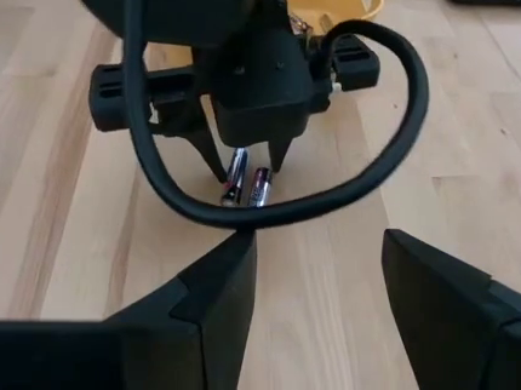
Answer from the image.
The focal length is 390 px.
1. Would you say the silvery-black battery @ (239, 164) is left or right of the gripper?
left
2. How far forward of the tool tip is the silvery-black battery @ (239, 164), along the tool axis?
20 cm
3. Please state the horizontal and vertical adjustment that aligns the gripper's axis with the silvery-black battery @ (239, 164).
left: 5 cm, then down: 5 cm
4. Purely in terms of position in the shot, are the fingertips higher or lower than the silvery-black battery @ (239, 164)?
lower
